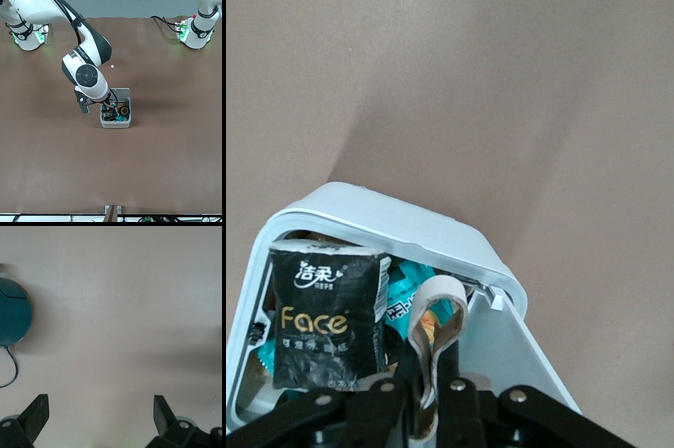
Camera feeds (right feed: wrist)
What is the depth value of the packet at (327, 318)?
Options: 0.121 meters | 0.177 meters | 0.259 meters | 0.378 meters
0.177 meters
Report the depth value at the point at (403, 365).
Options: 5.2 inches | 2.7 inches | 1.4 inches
5.2 inches
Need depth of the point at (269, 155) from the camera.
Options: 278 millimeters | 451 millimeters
278 millimeters
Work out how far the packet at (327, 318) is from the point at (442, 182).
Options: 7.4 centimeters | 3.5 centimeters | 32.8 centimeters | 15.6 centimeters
15.6 centimeters
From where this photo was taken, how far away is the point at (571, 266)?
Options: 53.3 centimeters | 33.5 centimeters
33.5 centimeters
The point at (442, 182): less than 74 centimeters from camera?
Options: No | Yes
Yes
